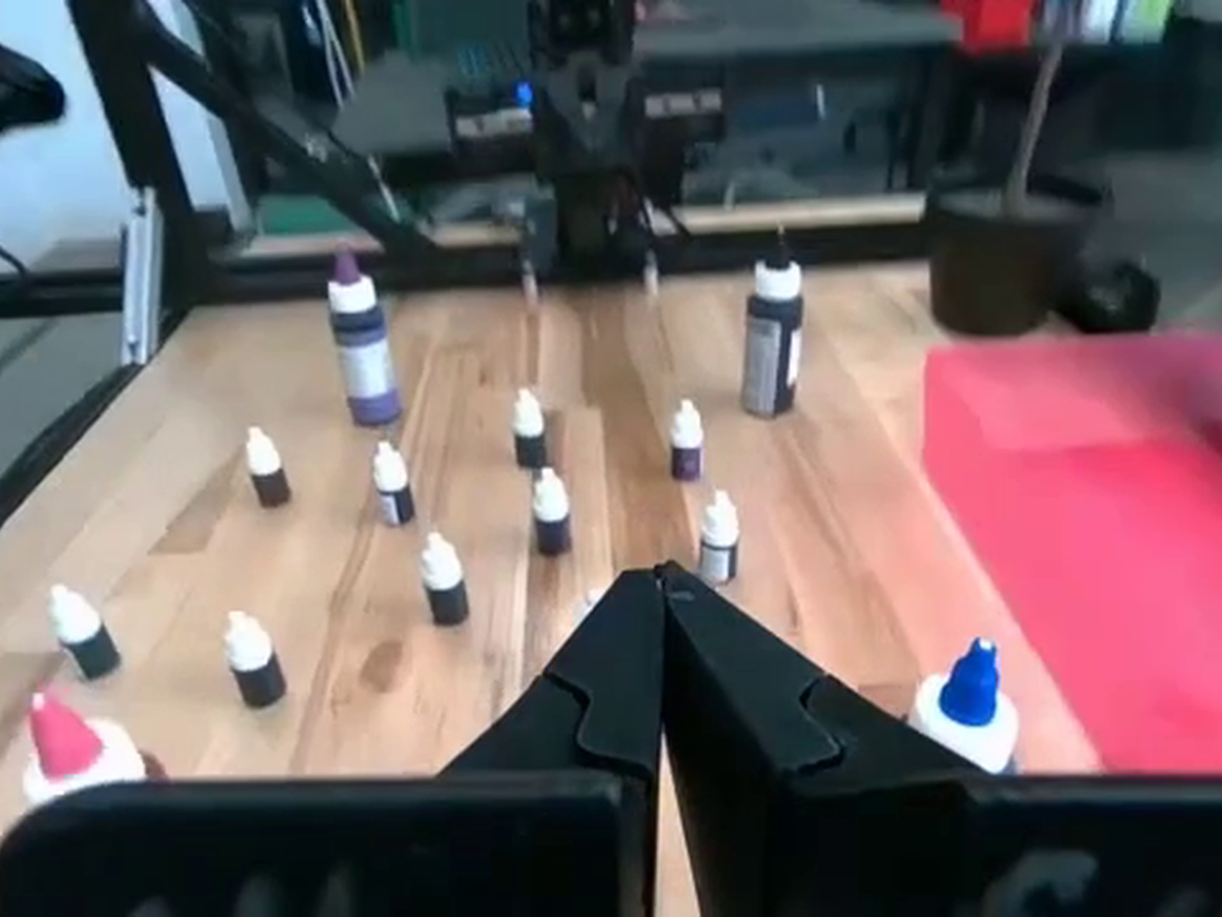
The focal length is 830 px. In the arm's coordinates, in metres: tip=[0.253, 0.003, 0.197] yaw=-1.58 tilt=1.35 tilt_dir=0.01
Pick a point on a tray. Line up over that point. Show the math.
Tray: at (1210, 551)
Where the gripper would land: below the image
Error right in the image: about 0.285 m
Error up in the image: about 0.238 m
Image right, in the arm's axes = (cos(yaw), sin(yaw)) = (cos(-1.58), sin(-1.58)) = (-0.009, -1.000)
Image up, in the arm's axes = (-sin(yaw), cos(yaw)) = (1.000, -0.009)
Move = error right * image right + error up * image up = 0.285 * (-0.009, -1.000) + 0.238 * (1.000, -0.009) = (0.235, -0.287) m
New position = tip + move = (0.253, 0.003) + (0.235, -0.287) = (0.488, -0.284) m
Length of the move = sqrt(0.235^2 + (-0.287)^2) = 0.371 m
Lined up already (within 0.02 m)? 0.371 >= 0.02, so no
